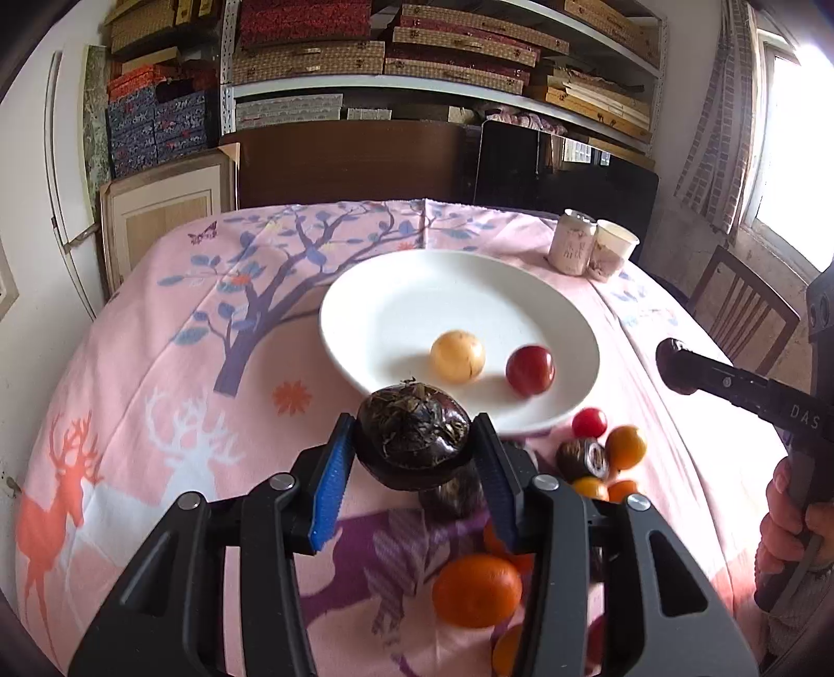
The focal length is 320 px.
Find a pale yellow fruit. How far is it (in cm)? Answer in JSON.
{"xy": [458, 355], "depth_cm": 24.1}
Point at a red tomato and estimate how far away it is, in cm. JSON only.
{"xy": [531, 370], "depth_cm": 22.7}
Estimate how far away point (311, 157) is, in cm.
95.3
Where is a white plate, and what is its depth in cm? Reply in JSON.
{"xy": [383, 313], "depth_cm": 31.5}
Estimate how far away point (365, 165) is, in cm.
101.0
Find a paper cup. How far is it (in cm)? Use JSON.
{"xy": [615, 243], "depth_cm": 38.9}
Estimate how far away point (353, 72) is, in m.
0.784
